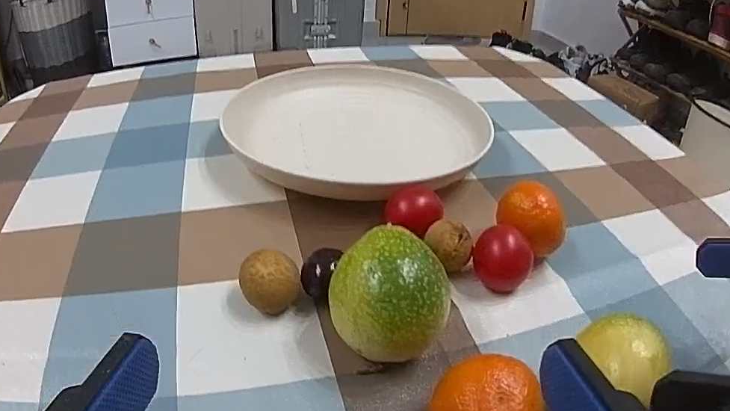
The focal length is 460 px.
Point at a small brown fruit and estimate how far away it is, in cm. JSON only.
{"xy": [267, 278], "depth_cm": 22.5}
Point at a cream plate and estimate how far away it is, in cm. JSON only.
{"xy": [359, 133], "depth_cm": 40.3}
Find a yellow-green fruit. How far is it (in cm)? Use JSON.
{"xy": [628, 349], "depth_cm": 15.9}
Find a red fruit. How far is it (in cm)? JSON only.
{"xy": [503, 258], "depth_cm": 24.2}
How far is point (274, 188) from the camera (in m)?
0.337
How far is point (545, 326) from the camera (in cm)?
23.2
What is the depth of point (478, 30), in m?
2.640
